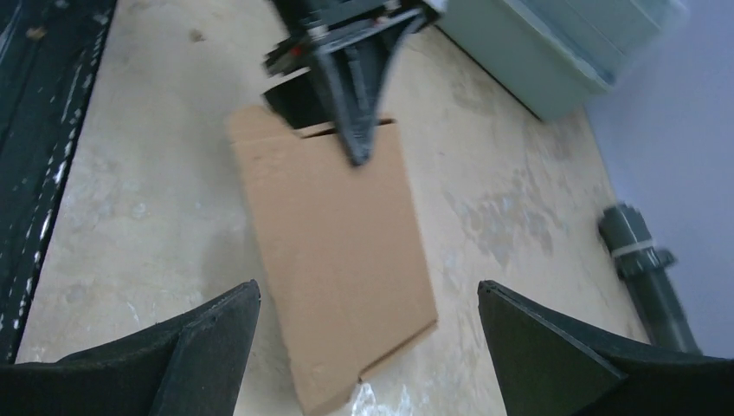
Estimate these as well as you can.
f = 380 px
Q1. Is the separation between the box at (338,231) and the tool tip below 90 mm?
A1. no

